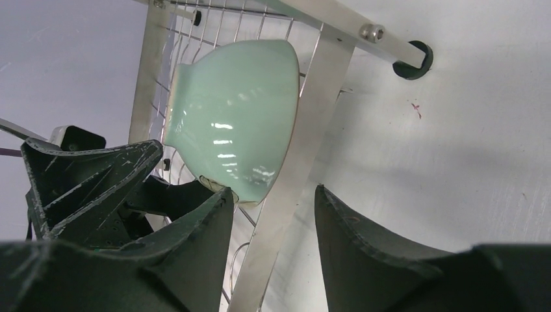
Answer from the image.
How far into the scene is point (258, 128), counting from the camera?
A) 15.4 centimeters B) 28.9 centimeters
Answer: A) 15.4 centimeters
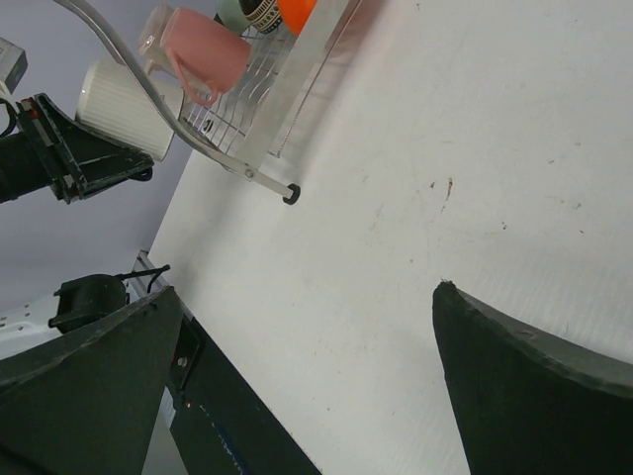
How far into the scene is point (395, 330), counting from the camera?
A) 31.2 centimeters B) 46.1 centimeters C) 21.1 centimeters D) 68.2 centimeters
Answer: A) 31.2 centimeters
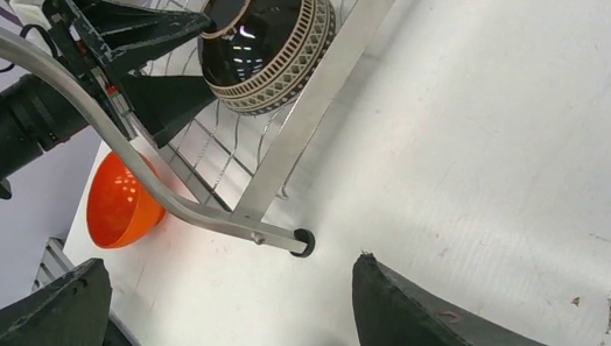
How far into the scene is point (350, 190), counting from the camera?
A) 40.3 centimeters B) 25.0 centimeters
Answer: A) 40.3 centimeters
